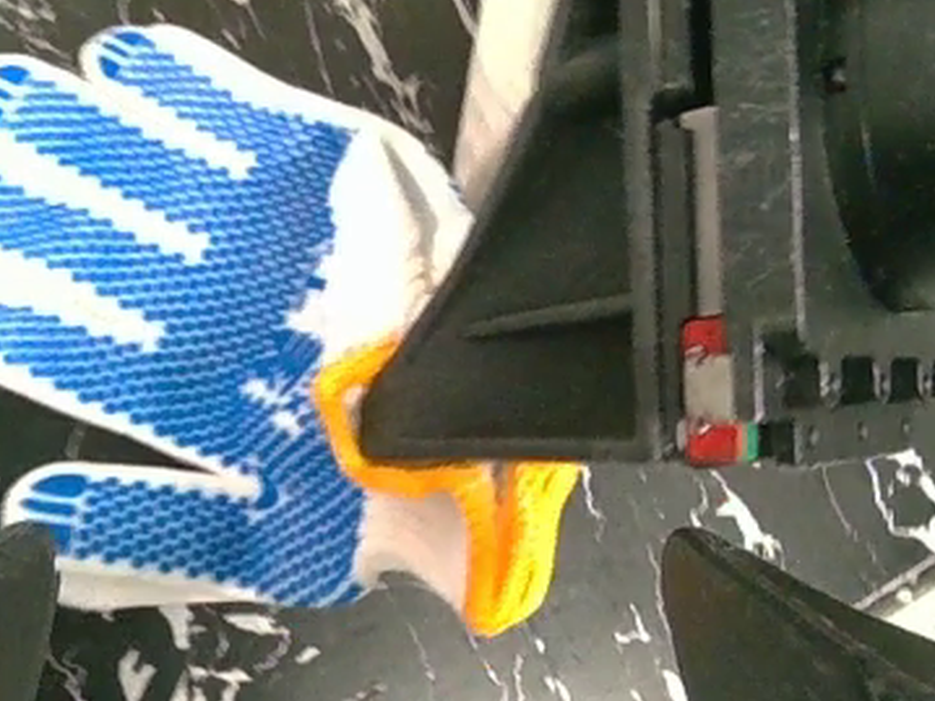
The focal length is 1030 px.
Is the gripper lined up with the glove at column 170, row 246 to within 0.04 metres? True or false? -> False.
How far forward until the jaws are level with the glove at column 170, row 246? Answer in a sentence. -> To be level with the glove at column 170, row 246, the gripper must still advance 0.128 metres.
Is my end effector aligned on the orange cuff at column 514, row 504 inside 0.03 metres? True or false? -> False.
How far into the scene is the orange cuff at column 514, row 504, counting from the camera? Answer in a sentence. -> Looking through the camera, the orange cuff at column 514, row 504 is about 0.191 metres away.
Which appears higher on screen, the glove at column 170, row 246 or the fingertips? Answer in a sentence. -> In the 2D image, the glove at column 170, row 246 appears higher than the fingertips.
